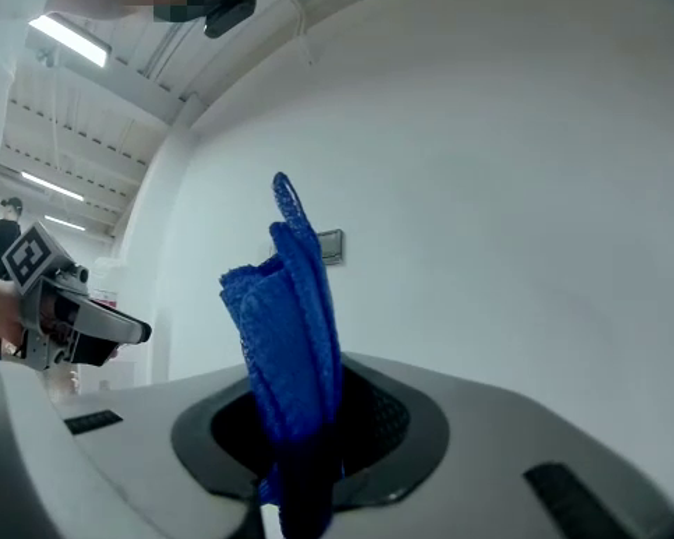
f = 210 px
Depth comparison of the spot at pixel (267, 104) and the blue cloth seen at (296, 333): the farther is the spot at pixel (267, 104).
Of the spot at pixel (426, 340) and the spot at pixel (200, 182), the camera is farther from the spot at pixel (200, 182).
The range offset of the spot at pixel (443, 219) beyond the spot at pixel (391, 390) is 330 mm.
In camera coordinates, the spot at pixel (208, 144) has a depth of 1360 mm.
